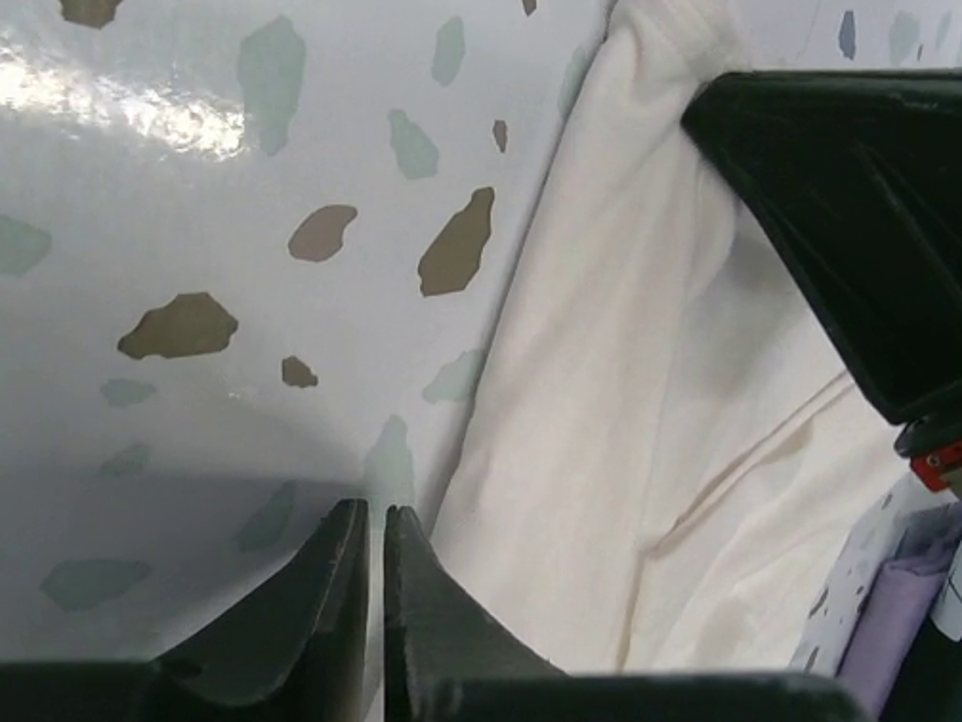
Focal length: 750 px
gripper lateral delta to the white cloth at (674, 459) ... Right 8 cm.
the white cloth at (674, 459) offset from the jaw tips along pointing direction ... 5 cm.
